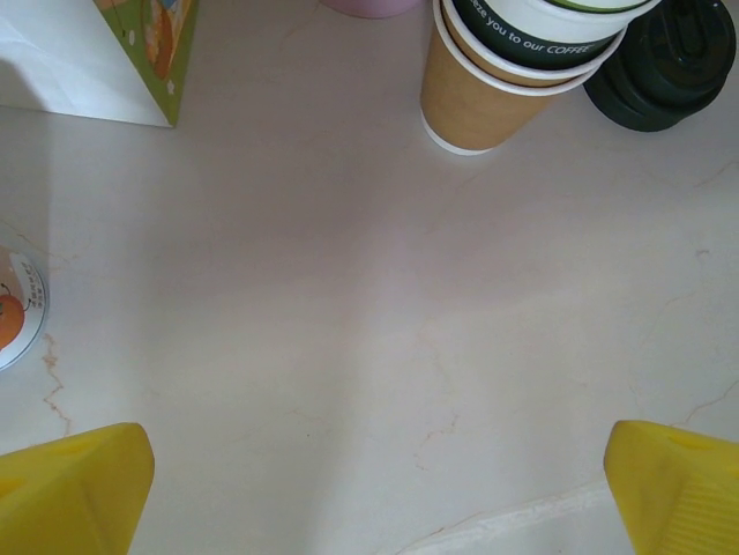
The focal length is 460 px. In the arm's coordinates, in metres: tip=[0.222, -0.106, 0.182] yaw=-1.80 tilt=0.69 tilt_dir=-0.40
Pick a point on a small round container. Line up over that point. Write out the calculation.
Small round container: at (16, 306)
Going straight down, the gripper lands at: (335, 406)
Offset right in the picture ≈ -0.160 m
Offset up in the picture ≈ 0.050 m
Picture right, in the arm's axes = (cos(yaw), sin(yaw)) = (cos(-1.80), sin(-1.80)) = (-0.227, -0.974)
Picture up, in the arm's axes = (-sin(yaw), cos(yaw)) = (0.974, -0.227)
Move = offset right × picture right + offset up × picture up = -0.160 × (-0.227, -0.974) + 0.050 × (0.974, -0.227) = (0.085, 0.144) m
Goal = tip + move = (0.222, -0.106) + (0.085, 0.144) = (0.307, 0.038) m
Distance to move = √(0.085² + 0.144²) = 0.167 m
Lined up already (within 0.02 m)? 0.167 ≥ 0.02, so no
